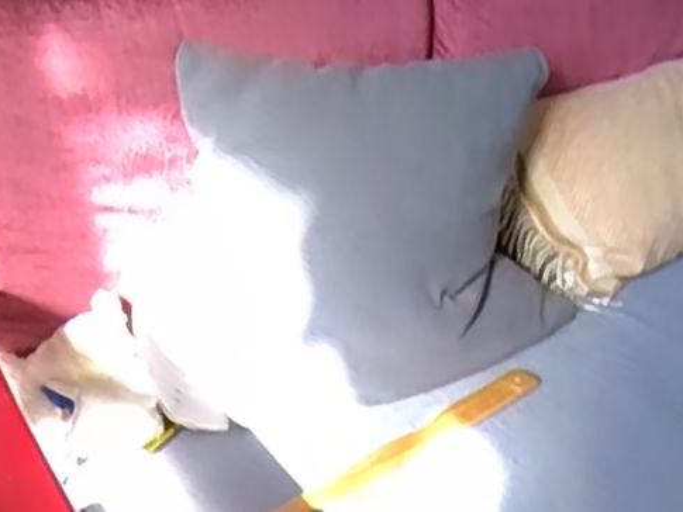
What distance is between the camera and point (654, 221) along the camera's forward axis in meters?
1.18

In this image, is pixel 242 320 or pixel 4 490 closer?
pixel 4 490

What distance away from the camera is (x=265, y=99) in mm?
923

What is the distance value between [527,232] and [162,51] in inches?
20.64

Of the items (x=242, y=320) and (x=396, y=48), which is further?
(x=396, y=48)

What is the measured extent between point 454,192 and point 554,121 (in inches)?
11.56

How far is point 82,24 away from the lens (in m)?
0.88

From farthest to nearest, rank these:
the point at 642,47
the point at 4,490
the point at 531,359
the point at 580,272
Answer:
the point at 642,47 > the point at 580,272 > the point at 531,359 > the point at 4,490

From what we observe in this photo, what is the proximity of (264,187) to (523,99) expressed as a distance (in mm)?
318

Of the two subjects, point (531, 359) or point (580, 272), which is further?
point (580, 272)

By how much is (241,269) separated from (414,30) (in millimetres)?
374

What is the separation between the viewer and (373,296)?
3.099ft

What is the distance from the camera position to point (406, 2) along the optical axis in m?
1.09

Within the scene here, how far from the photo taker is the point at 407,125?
959mm

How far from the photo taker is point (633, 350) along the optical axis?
1084 millimetres

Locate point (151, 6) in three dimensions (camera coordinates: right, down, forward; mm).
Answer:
(-184, -241, 919)

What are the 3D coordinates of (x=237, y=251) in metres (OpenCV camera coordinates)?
(-0.102, -0.005, 0.931)

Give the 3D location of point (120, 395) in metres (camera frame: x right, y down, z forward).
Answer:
(-0.211, 0.134, 0.906)

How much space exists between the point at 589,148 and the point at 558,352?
0.28 metres

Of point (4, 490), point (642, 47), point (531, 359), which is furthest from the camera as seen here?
point (642, 47)

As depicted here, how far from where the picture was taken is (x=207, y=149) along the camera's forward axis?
3.042ft

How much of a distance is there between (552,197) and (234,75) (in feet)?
1.51

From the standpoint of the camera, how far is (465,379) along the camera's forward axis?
3.313 feet
